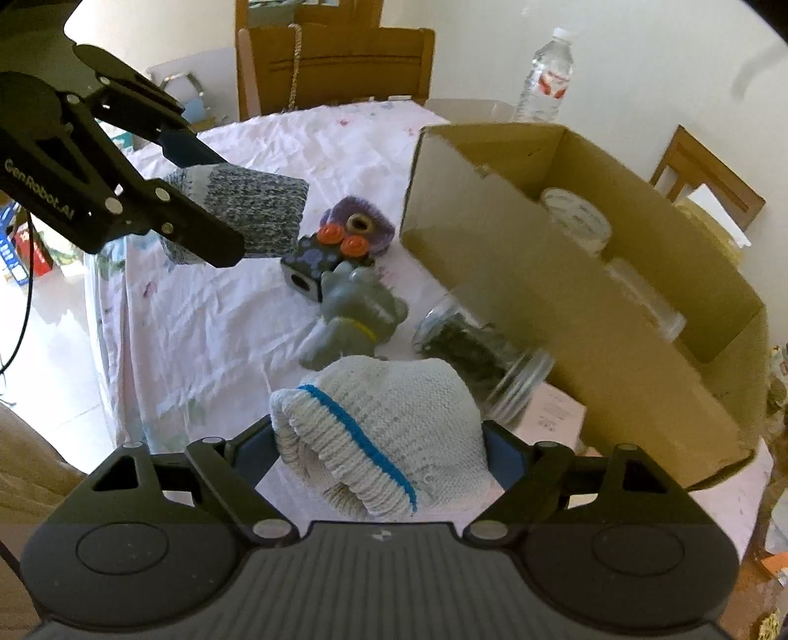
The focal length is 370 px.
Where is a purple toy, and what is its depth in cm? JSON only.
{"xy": [359, 216], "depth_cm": 26.7}
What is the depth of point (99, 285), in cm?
23.2
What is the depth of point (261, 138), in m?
0.39
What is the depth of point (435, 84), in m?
1.52
